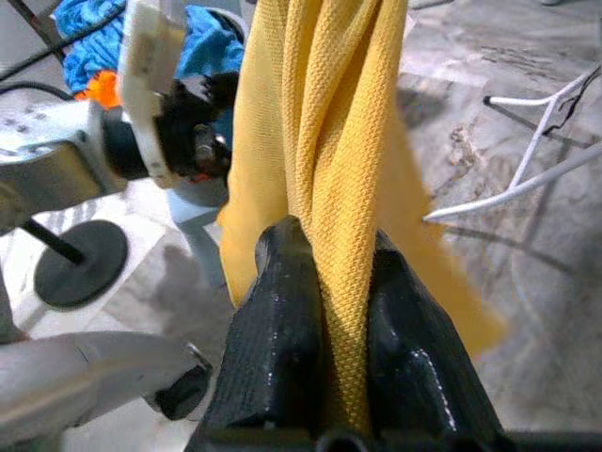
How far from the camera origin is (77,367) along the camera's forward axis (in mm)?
407

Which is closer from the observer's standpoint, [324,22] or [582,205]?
[324,22]

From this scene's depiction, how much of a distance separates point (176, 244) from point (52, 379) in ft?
2.569

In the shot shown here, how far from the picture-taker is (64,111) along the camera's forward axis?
0.791 ft

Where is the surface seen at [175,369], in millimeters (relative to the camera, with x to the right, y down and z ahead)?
(-181, 216, 554)

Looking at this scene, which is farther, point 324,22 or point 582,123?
point 582,123

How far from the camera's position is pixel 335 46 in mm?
70

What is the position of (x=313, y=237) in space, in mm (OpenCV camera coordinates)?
(3, 3, 70)

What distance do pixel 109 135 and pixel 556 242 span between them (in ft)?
3.481

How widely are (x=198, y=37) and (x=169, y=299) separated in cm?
71.0

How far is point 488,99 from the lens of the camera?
1.239 m

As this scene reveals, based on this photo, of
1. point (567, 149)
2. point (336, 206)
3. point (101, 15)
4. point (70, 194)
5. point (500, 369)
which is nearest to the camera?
point (336, 206)

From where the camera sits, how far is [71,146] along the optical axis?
0.234 metres

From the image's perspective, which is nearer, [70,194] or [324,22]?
[324,22]

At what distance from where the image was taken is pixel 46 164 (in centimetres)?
23.2

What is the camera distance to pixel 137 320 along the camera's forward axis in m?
1.038

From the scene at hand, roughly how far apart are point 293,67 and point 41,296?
129.4 centimetres

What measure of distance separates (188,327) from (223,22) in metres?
0.730

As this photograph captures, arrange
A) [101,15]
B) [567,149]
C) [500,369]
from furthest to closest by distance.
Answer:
[567,149]
[500,369]
[101,15]

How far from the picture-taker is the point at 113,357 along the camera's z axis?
452 mm

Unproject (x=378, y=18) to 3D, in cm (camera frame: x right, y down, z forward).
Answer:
(1.4, -3.7, 6.9)

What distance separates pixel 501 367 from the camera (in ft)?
2.767

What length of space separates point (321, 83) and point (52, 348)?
1.490ft
